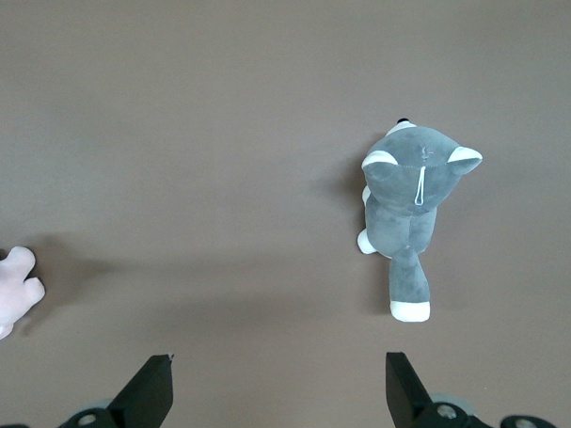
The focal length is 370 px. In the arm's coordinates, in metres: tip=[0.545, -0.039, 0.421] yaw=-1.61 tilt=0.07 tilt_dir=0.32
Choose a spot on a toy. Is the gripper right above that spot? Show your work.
Toy: pixel (415, 166)
Going straight down, the gripper lands at: (300, 250)
Gap right in the picture ≈ 0.138 m
Gap up in the picture ≈ 0.115 m
Picture right, in the arm's axes = (cos(yaw), sin(yaw)) = (cos(-1.61), sin(-1.61)) = (-0.039, -0.999)
Picture up, in the arm's axes = (-sin(yaw), cos(yaw)) = (0.999, -0.039)
Move = gap right · picture right + gap up · picture up = 0.138 · (-0.039, -0.999) + 0.115 · (0.999, -0.039) = (0.110, -0.142) m
Target = tip + move = (0.545, -0.039) + (0.110, -0.142) = (0.655, -0.181) m
Length of the move = √(0.110² + (-0.142)²) = 0.180 m
Lined up (within 0.02 m)? 0.180 ≥ 0.02, so no
